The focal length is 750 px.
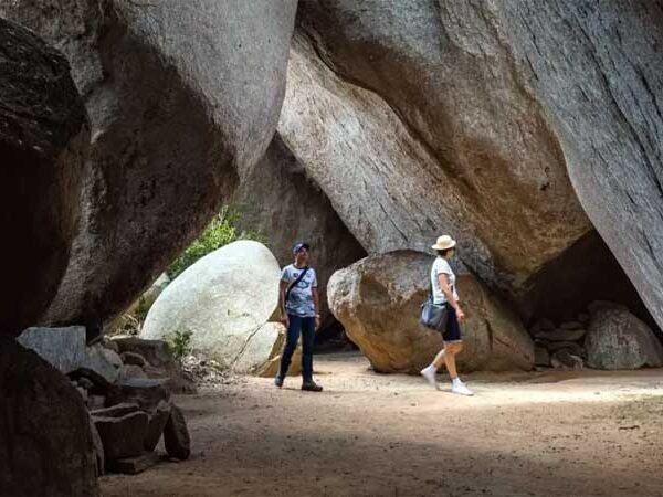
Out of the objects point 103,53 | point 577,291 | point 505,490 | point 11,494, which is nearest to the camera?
point 11,494

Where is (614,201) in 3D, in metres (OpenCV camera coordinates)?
(1.99, -0.33, 5.25)

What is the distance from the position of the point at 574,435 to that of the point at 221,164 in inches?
138

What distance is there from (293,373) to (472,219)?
11.2 feet

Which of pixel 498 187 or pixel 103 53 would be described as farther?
pixel 498 187

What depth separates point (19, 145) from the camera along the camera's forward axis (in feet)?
6.90

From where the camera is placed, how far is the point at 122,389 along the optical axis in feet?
17.2

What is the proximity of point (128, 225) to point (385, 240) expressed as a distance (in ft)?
21.6

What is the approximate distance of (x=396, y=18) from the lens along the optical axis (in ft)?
30.2

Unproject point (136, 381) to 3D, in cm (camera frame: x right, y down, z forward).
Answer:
(-141, 96, 541)

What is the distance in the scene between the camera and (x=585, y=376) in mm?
10078

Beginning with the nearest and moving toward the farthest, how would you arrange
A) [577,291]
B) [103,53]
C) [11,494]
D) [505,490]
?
[11,494] < [505,490] < [103,53] < [577,291]

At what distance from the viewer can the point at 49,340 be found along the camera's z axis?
5.41m

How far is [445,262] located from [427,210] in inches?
108

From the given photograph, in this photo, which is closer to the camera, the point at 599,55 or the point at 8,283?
the point at 8,283

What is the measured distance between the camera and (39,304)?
2.52 metres

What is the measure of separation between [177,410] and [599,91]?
349cm

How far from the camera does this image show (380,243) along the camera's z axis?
11.9 metres

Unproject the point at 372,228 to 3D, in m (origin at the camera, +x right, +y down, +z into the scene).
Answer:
(0.67, -0.33, 12.05)

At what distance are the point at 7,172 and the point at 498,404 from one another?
20.1 feet

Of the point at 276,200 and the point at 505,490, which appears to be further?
the point at 276,200

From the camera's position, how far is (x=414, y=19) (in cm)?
921

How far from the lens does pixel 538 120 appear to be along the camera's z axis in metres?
9.17
